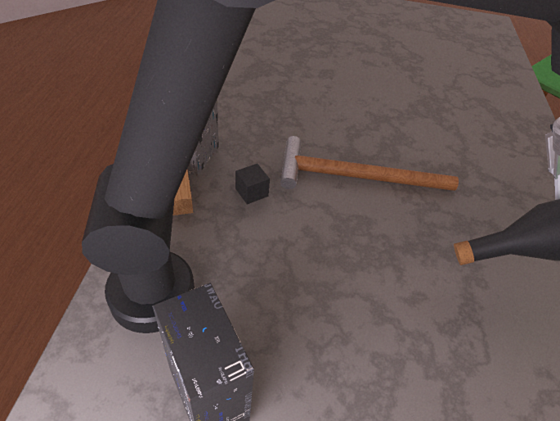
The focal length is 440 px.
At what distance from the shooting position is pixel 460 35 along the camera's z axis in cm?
118.3

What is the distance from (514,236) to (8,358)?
1.358 m

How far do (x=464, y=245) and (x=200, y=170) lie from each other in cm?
43.2

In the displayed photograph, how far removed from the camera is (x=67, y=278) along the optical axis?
1.464 meters

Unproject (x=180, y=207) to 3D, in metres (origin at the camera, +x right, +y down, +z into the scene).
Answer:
(-0.152, -0.004, 0.673)

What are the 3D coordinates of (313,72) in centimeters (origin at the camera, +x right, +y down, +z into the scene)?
(7.6, -31.3, 99.5)

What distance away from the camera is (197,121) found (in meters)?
0.354

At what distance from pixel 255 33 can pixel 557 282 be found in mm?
851

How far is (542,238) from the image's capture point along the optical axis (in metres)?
0.533

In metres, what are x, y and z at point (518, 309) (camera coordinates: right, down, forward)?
(0.340, 0.140, 0.617)

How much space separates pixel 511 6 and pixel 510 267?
440 millimetres

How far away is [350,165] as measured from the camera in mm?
756

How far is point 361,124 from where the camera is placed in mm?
879

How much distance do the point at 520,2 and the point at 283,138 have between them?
52.1 cm

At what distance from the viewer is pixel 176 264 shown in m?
0.582

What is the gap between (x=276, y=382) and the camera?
52.4cm

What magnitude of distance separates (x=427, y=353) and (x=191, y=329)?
32.5 cm

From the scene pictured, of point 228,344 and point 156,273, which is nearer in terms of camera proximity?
point 228,344

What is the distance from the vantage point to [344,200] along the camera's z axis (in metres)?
0.734
